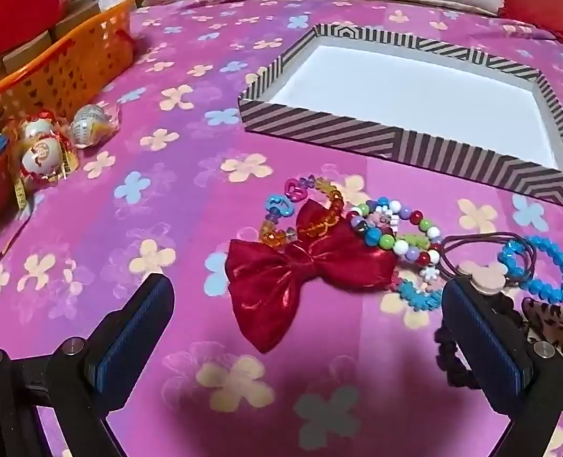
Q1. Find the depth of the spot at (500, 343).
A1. about 2.7 inches

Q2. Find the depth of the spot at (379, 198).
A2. about 9.3 inches

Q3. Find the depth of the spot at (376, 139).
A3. about 9.9 inches

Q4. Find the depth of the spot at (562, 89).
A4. about 13.1 inches

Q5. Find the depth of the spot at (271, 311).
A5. about 7.3 inches

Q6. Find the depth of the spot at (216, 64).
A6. about 16.7 inches

